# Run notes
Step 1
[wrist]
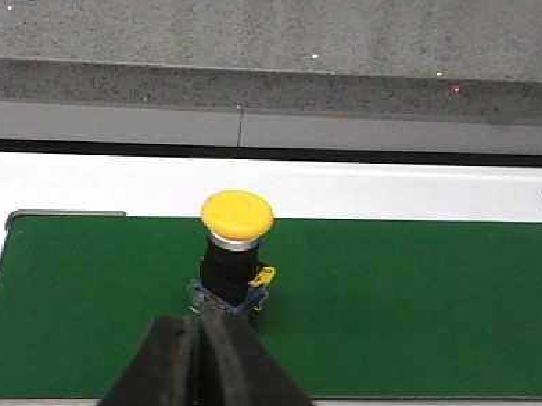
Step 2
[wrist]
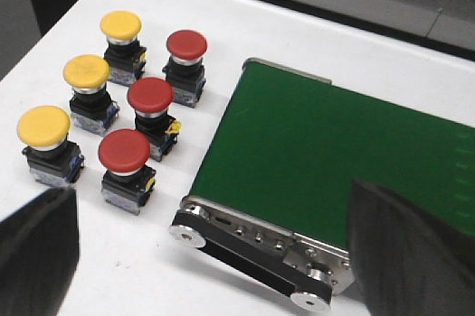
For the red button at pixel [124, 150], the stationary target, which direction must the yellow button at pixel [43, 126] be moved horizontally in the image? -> right
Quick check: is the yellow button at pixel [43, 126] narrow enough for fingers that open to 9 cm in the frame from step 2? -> yes
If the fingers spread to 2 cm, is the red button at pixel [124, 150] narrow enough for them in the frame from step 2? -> no
